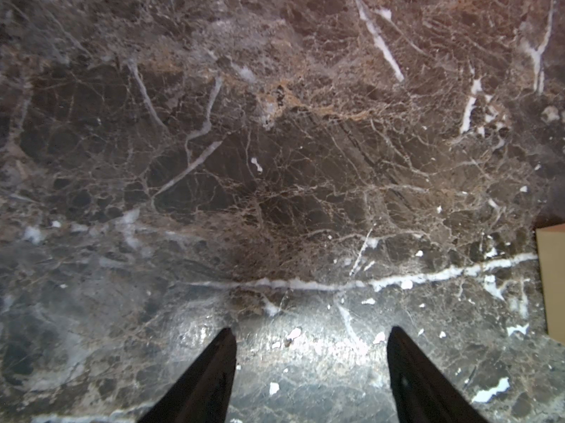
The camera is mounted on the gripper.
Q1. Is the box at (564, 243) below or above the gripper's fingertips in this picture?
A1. above

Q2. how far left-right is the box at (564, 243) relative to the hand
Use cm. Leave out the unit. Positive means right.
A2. 17.0

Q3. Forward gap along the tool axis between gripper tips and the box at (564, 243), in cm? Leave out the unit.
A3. 6.8

